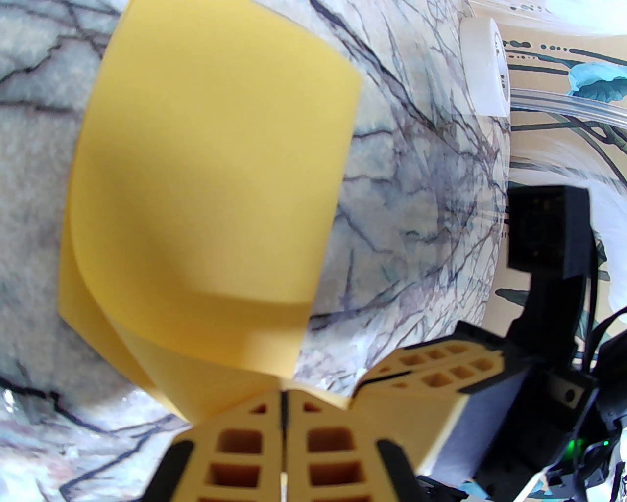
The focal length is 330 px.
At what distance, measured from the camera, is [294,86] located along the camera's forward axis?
10.7 cm

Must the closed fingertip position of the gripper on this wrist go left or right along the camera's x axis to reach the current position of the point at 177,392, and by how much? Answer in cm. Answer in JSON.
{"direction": "left", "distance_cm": 2.8}

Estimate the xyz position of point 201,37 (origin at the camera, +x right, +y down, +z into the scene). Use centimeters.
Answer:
(-2.4, -6.0, 8.0)

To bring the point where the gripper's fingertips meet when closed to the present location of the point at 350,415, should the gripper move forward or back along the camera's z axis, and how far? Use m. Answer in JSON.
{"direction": "back", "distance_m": 0.021}

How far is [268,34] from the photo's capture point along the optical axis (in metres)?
0.095

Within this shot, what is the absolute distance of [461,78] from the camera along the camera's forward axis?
0.241 m

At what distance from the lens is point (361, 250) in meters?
0.159

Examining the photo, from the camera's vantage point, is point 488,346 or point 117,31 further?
point 488,346

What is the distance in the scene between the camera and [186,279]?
9.4 centimetres

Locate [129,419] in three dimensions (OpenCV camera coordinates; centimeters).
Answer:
(-5.1, 5.9, 8.7)

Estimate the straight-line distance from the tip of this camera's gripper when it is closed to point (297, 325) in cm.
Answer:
4.2

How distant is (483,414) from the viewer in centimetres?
8.7

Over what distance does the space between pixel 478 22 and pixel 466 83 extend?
0.249 feet

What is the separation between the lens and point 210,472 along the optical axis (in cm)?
5.4

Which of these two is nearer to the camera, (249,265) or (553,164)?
(249,265)

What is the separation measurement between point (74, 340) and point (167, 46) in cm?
8.5

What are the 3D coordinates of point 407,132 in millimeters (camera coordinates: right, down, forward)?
(73, -64, 175)

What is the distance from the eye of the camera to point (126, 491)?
86 mm

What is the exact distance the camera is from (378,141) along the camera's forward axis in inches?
6.03

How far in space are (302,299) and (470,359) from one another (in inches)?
2.95

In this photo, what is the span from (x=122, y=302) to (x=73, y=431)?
4.9 cm

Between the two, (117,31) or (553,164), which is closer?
(117,31)

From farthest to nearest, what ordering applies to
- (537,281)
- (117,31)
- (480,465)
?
(537,281) > (480,465) > (117,31)

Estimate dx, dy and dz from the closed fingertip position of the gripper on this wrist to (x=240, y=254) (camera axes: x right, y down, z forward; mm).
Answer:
(-9, -41, 14)

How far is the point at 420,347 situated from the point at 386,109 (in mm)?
118

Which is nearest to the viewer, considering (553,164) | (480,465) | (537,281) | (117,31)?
(117,31)

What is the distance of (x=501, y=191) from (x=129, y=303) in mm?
572
